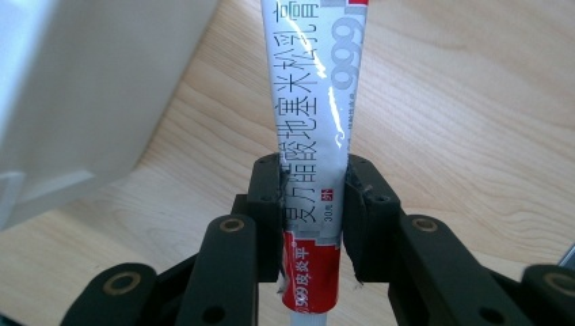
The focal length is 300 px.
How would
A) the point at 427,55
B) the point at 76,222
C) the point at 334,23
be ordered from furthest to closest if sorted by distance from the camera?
the point at 76,222 → the point at 427,55 → the point at 334,23

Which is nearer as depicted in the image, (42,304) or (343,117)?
(343,117)

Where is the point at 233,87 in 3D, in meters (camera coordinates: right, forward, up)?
(-0.036, 0.201, 0.052)

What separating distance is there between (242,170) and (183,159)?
0.140 ft

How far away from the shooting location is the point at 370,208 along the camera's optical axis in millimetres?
77

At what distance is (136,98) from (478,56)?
0.709 ft

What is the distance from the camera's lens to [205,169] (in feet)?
0.696

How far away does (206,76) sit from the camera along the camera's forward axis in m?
0.200

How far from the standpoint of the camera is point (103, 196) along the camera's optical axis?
218 mm

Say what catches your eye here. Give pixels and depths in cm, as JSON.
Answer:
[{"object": "silver-and-red ointment tube", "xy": [316, 128], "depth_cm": 8.8}]

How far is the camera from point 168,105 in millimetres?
205

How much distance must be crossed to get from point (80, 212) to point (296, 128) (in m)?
0.211

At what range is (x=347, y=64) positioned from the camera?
0.082m

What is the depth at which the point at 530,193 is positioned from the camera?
0.209 meters

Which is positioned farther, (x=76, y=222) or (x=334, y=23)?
(x=76, y=222)

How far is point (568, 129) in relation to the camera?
0.201 meters

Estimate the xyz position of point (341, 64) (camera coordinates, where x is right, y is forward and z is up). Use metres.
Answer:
(0.015, 0.082, 0.028)

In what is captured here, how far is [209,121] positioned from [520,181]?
8.83 inches
